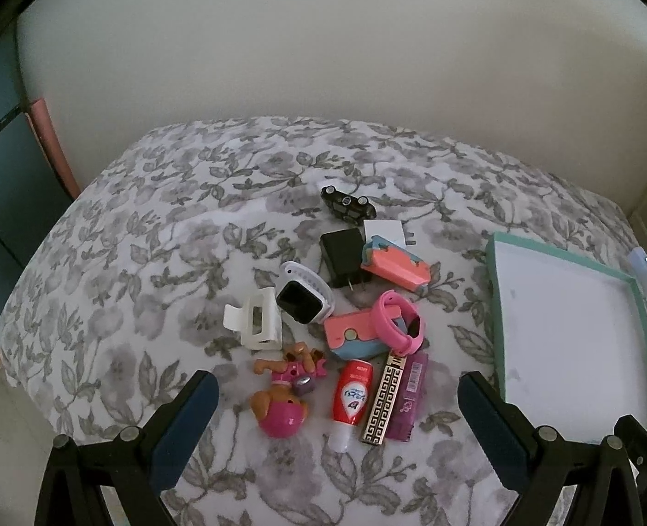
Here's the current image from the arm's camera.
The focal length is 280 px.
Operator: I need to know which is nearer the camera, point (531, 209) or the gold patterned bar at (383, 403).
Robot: gold patterned bar at (383, 403)
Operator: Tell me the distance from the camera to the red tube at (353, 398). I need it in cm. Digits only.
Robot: 19.8
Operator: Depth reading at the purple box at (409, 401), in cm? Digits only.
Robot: 19.9
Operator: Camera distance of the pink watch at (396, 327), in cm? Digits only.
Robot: 21.2
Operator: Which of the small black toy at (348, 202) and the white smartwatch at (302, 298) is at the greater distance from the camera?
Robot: small black toy
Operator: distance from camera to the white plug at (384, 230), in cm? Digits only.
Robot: 29.6
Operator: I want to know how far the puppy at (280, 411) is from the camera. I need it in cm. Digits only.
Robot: 18.0
